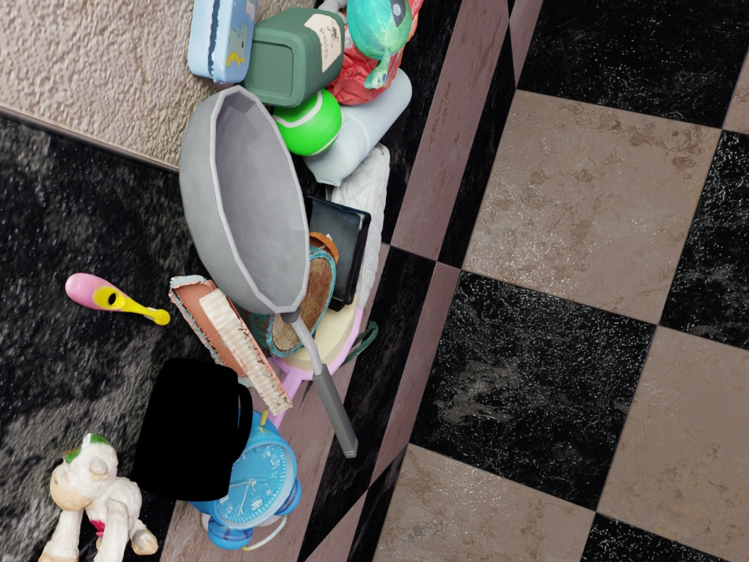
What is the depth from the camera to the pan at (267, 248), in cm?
59.9
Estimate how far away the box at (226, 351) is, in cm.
63.1
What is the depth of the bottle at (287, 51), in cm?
61.6
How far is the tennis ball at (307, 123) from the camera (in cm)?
66.8
